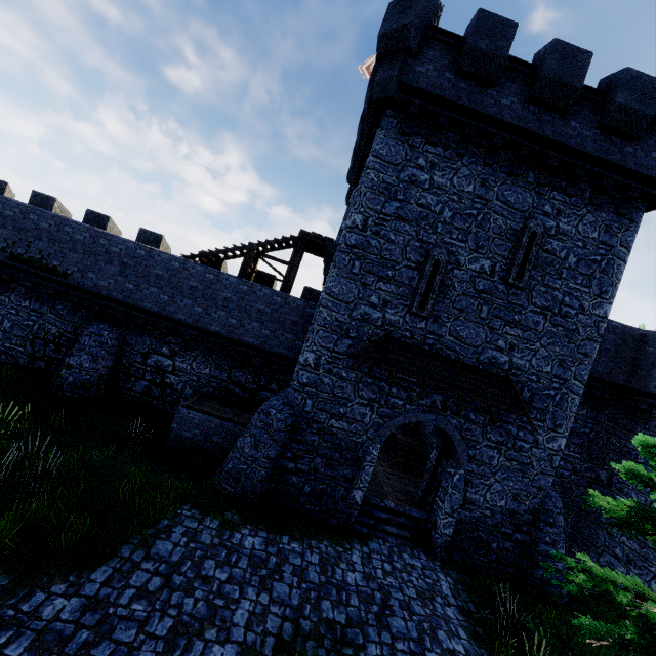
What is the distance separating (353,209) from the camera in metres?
11.3

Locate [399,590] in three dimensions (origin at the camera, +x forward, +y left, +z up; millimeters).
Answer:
(8602, -1868, -6895)

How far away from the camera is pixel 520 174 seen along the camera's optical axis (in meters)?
11.1

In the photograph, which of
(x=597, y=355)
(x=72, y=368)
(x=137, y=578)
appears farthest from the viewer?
(x=597, y=355)

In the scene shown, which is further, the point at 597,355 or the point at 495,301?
the point at 597,355

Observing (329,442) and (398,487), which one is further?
(398,487)

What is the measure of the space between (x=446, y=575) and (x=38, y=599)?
10.2m

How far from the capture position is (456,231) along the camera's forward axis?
36.9ft

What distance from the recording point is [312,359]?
1111cm

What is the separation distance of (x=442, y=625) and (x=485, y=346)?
784 centimetres

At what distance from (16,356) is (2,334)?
1097 mm

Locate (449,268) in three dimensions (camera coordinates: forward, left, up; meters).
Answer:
(11.26, -4.17, 2.06)

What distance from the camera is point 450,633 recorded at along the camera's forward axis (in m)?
7.68

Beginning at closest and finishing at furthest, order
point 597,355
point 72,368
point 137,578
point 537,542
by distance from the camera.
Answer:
point 137,578 < point 537,542 < point 72,368 < point 597,355

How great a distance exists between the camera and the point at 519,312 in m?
11.4

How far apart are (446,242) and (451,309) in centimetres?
229

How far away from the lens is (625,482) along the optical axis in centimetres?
1331

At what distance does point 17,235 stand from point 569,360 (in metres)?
22.0

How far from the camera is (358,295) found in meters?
11.1

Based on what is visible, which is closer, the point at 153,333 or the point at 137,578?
the point at 137,578

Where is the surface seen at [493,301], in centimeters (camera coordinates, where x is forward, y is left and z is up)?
(1134, -572, 90)

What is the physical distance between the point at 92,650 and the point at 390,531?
28.4 feet

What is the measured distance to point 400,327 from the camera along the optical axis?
11.2 metres
